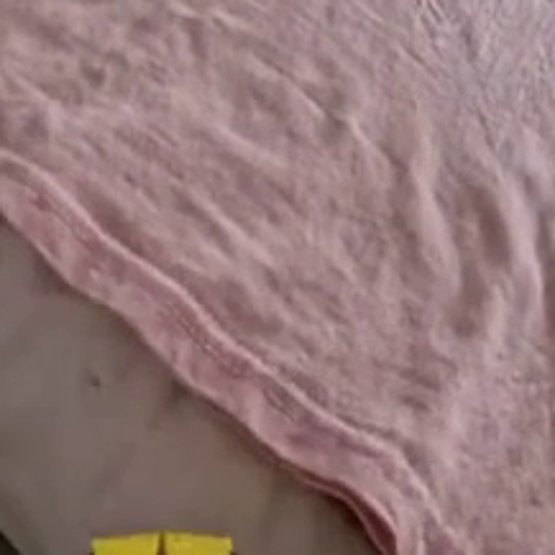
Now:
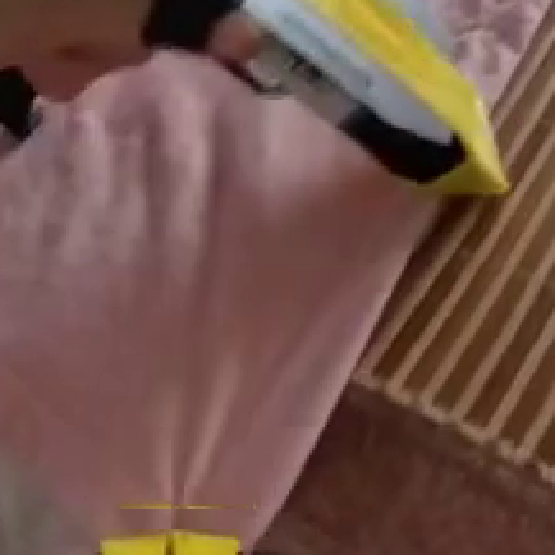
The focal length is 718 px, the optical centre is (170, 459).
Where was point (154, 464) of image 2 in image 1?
out of view
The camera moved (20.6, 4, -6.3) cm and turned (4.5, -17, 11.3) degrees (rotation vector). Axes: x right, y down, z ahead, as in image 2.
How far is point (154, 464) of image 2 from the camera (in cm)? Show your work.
Match in image 1: out of view, so can't triangulate
Depth ≈ 28.2 cm
